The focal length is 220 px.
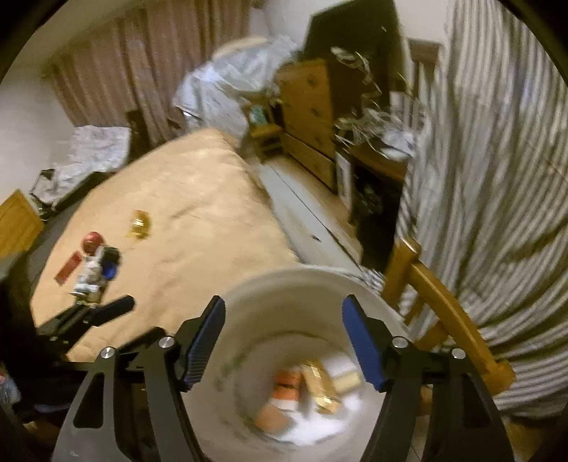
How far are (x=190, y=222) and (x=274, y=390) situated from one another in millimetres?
367

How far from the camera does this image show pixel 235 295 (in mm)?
257

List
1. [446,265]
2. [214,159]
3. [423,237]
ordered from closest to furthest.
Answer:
[446,265]
[423,237]
[214,159]

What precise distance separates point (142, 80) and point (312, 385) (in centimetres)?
293.6

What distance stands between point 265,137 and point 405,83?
1.287m

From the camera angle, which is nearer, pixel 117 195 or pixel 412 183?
pixel 412 183

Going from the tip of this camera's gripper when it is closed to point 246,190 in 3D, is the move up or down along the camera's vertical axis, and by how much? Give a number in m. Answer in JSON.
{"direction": "up", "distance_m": 0.154}

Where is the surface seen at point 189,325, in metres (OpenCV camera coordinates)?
(-0.044, 0.039, 0.088)

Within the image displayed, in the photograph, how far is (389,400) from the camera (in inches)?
1.90

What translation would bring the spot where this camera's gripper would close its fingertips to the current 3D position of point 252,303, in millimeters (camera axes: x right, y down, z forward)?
(-43, 46, 147)

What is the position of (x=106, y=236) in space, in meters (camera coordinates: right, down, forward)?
(-0.574, -0.015, 0.531)

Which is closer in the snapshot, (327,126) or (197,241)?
(197,241)

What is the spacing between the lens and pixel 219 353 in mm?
281

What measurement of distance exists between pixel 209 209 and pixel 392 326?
16.04 inches

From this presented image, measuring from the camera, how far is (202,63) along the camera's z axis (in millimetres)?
1780

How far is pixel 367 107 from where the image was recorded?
87.7cm

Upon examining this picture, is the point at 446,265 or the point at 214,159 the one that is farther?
the point at 214,159

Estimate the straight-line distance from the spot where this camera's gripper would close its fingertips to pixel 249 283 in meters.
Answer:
0.136

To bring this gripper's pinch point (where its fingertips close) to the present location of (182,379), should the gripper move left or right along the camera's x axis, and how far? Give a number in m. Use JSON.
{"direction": "left", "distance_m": 0.037}

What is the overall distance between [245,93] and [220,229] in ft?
5.974

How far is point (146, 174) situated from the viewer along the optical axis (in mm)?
883

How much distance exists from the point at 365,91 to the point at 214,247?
3.414 ft

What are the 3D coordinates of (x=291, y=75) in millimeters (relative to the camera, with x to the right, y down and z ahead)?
(52, -1105, 1148)

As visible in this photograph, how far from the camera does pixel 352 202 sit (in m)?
1.030

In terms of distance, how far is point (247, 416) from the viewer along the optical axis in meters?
0.275

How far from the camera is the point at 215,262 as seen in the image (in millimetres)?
334

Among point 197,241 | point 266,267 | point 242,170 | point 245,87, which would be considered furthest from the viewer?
point 245,87
